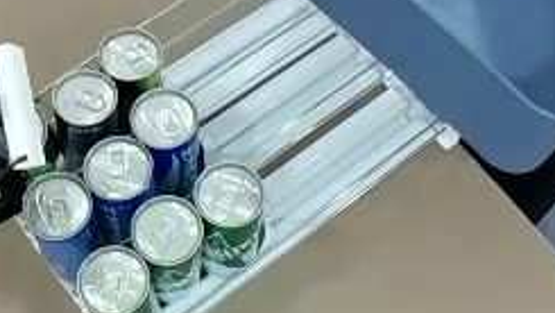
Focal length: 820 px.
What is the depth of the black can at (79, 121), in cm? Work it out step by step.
True span ≈ 4.8 cm
Endpoints: (55, 121), (116, 121)
Apparent span = 116 - 55 = 61 px
Depth = focal length · true span / apparent span = 820 · 4.8 / 61 = 64.5 cm
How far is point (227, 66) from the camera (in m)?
0.774
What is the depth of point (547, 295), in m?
0.719
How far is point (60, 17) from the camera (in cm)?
79.3
